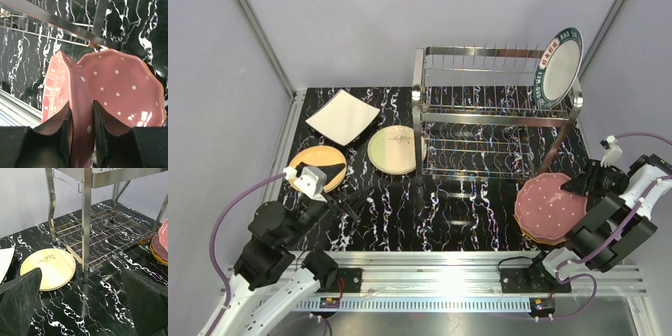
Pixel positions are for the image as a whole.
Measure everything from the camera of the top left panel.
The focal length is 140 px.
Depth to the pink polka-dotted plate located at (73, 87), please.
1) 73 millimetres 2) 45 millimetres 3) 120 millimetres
3) 120 millimetres
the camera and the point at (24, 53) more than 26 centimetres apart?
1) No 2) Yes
2) Yes
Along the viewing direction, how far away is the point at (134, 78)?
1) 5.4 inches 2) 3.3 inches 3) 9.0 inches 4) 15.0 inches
3) 9.0 inches
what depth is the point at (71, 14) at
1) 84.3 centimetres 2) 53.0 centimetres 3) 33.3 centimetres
3) 33.3 centimetres
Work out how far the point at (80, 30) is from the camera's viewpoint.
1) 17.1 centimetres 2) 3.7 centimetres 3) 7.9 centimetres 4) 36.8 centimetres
1) 17.1 centimetres
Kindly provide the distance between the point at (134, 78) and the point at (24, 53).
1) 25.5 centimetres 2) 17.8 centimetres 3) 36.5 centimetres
3) 36.5 centimetres
